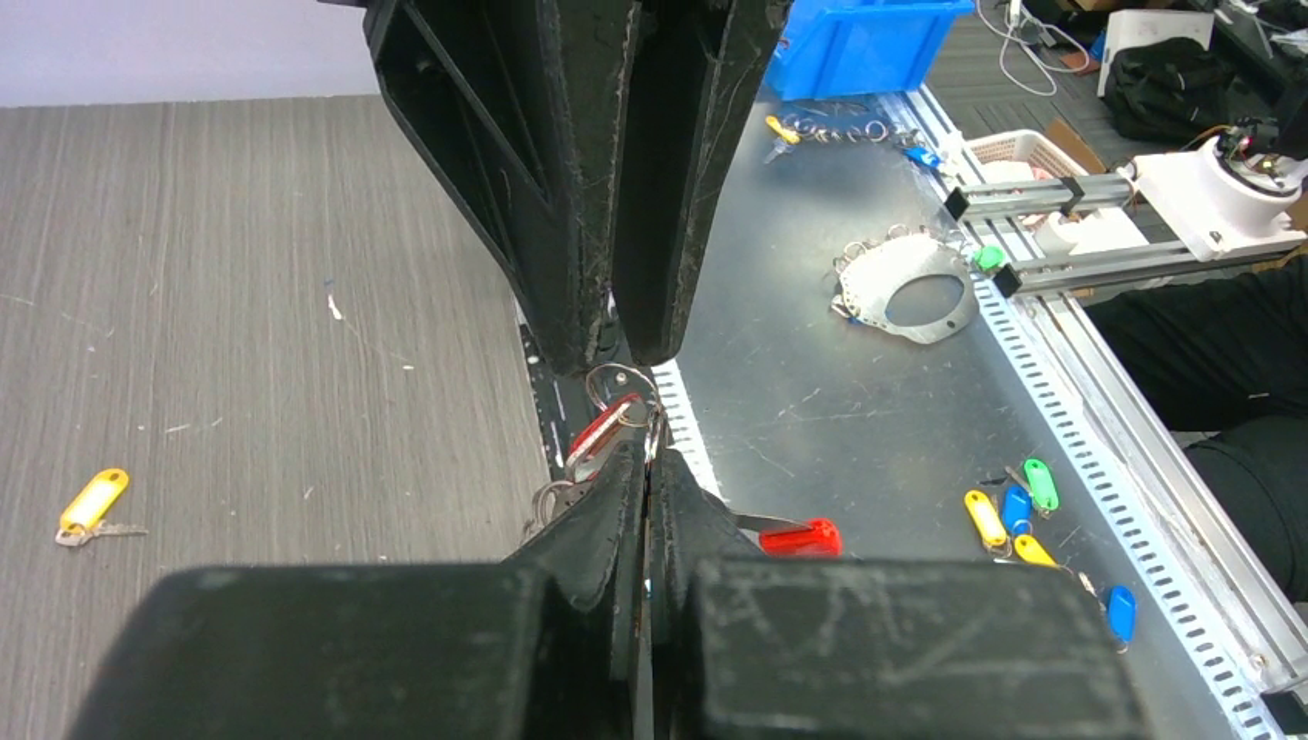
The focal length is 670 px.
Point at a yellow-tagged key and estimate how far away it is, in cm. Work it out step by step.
Pixel: (978, 501)
Opposite edges: (971, 490), (1000, 548)
Apparent size = sqrt((1000 - 971)^2 + (548 - 490)^2) = 65 px
Actual size ≈ 5.1 cm
Depth = focal length * actual size / apparent size = 670 * 5.1 / 65 = 52.6 cm
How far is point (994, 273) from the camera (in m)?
0.715
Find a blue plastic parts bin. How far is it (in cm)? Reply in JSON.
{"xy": [859, 47], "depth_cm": 77.5}
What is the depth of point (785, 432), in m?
0.577
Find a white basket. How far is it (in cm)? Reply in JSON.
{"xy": [1023, 145], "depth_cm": 165.7}
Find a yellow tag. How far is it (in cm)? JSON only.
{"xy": [107, 486], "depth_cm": 46.5}
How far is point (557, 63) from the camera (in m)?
0.105
